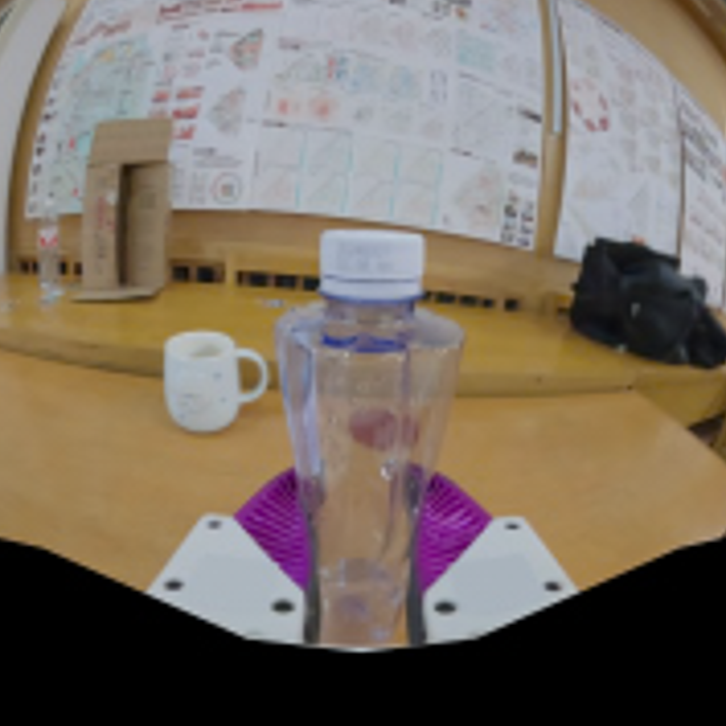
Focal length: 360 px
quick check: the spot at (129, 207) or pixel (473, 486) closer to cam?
pixel (473, 486)
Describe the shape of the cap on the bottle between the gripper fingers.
The cap is a short, wide cylinder with a flat top.
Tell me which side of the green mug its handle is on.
The mug is white; its handle is on the right.
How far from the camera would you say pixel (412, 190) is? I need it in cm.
87.0 cm
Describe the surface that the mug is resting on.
The mug is resting on a light brown wooden tabletop.
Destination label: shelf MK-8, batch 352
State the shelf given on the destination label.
The label gives shelf MK-8.
